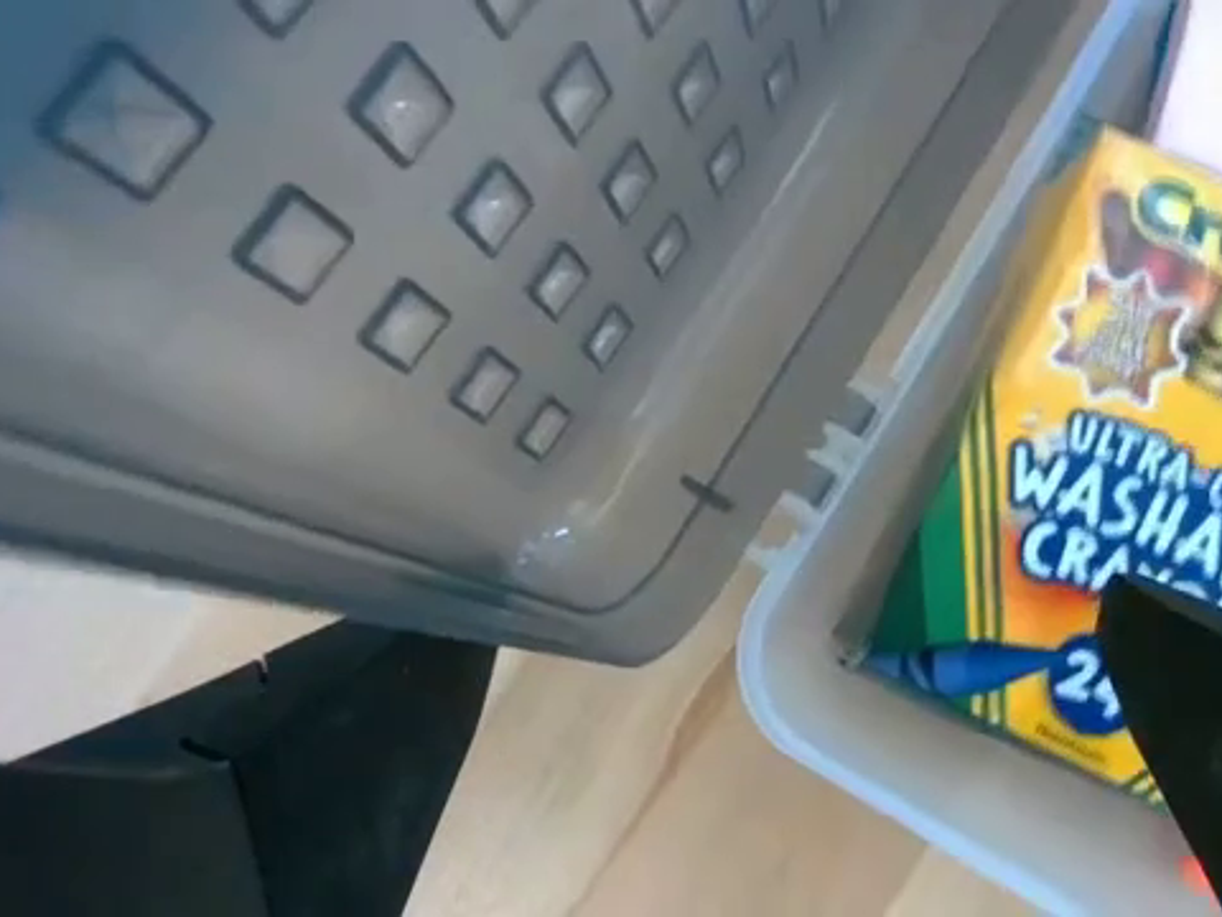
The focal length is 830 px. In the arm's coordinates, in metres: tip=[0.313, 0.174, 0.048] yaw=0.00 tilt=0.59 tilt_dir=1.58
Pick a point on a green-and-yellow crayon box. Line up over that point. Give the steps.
Green-and-yellow crayon box: pixel (1220, 398)
Where the gripper would land: (781, 629)
Gap right in the picture ≈ 0.068 m
Gap up in the picture ≈ 0.034 m
Picture right, in the arm's axes = (cos(yaw), sin(yaw)) = (cos(0.00), sin(0.00)) = (1.000, 0.000)
Picture up, in the arm's axes = (-sin(yaw), cos(yaw)) = (0.000, 1.000)
Move = gap right × picture right + gap up × picture up = 0.068 × (1.000, 0.000) + 0.034 × (0.000, 1.000) = (0.068, 0.034) m
New position = tip + move = (0.313, 0.174) + (0.068, 0.034) = (0.381, 0.208) m
Length of the move = √(0.068² + 0.034²) = 0.076 m
Lined up before moving (within 0.02 m)? 0.076 ≥ 0.02, so no
